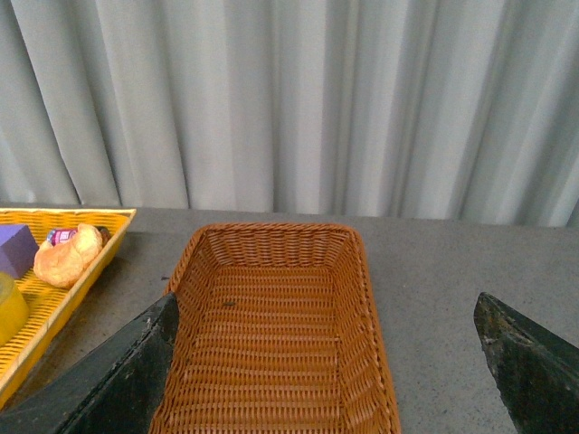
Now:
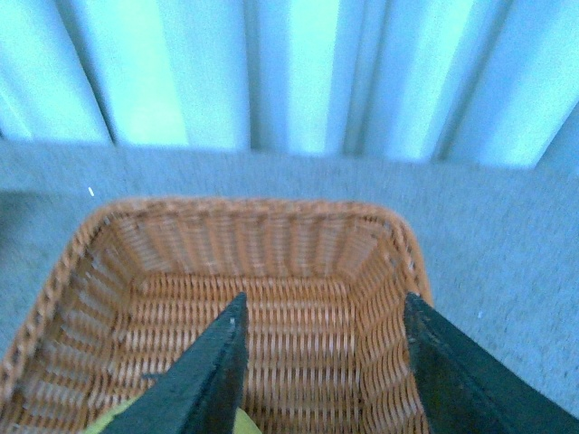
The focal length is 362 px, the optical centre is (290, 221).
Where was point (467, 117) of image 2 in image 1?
[404, 190]
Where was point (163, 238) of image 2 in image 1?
[232, 244]
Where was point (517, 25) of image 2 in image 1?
[418, 140]
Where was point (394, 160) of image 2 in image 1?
[362, 215]
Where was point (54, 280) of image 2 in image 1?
[186, 254]
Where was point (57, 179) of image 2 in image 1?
[160, 226]
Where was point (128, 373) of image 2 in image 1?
[216, 303]
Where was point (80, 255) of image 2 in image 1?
[195, 246]
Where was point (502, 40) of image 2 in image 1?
[412, 147]
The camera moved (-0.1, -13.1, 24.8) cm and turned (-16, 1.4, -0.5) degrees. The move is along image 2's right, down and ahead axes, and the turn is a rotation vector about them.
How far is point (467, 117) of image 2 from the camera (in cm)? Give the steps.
Match in image 1: (404, 190)
Lens distortion: small
With the camera's turn undone = (404, 190) rotated by (16, -1.4, 0.5) degrees = (402, 85)
Disparity in x = 402 − 467 = -65 px
Pixels from centre = 402 − 290 = 112 px
Depth = (focal length × move right − pixels from centre × move ahead) / disparity = (362 × (-0.1) − 112 × 24.8) / (-65) = (-36.2 − 2777.6) / (-65) = -2813.8 / (-65) = 43.3 cm
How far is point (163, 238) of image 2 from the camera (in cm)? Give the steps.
Match in image 1: (232, 244)
Lens distortion: small
With the camera's turn undone = (232, 244) rotated by (16, -1.4, 0.5) degrees = (222, 141)
Disparity in y = 141 − 238 = -97 px
Pixels from centre = 141 − 221 = -80 px
Depth = (focal length × move down − pixels from centre × move ahead) / disparity = (362 × (-13.1) − (-80) × 24.8) / (-97) = (-4742.2 − (-1984)) / (-97) = -2758.2 / (-97) = 28.4 cm
